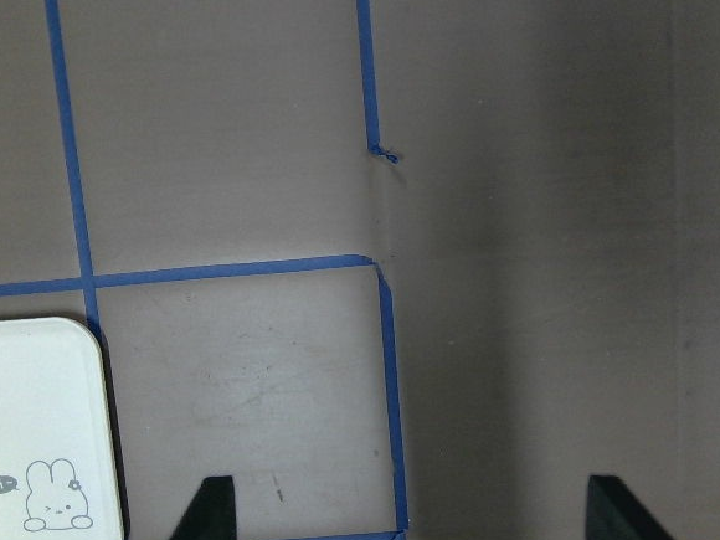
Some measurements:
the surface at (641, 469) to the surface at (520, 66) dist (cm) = 34.7
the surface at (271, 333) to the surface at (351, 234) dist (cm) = 10.5
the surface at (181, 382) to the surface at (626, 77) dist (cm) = 43.2
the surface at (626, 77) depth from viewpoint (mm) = 447
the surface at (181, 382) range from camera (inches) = 18.8
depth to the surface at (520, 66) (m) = 0.448
